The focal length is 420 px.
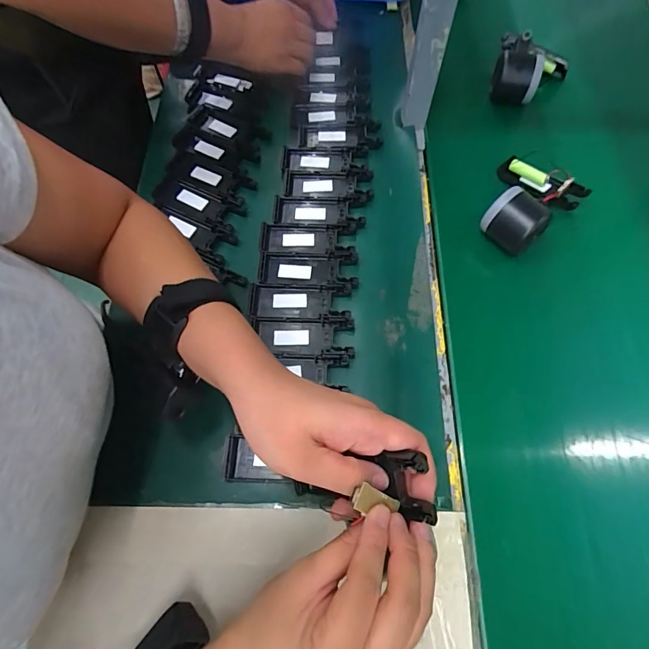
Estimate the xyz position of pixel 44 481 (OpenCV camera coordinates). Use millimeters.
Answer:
(-156, 88, 234)

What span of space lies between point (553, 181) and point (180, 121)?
477mm

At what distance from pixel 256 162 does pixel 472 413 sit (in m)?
0.592

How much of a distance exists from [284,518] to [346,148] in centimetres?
42.4

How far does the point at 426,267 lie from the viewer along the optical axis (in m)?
0.466

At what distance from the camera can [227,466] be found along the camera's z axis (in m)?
0.366

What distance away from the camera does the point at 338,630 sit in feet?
0.643

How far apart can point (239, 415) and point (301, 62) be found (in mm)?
471

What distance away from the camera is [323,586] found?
0.223m

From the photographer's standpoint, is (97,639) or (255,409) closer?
(255,409)

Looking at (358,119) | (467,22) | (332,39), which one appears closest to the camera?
(358,119)

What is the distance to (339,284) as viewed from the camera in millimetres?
438

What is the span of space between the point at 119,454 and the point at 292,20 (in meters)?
0.516

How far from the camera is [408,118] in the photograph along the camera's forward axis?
1.766 feet

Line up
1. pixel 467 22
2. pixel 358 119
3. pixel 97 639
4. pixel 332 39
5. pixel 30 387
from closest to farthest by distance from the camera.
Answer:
pixel 30 387
pixel 97 639
pixel 358 119
pixel 332 39
pixel 467 22

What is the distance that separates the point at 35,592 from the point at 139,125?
0.603m

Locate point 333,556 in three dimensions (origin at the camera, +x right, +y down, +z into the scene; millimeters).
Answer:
(5, 127, 230)

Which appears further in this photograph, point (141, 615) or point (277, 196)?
point (277, 196)

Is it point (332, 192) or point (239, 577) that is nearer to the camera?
point (239, 577)

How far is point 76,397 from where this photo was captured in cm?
24.8

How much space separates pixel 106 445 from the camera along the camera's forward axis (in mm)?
375

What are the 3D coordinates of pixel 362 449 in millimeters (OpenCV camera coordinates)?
(21, 71, 239)

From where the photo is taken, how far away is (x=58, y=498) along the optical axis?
0.243 meters
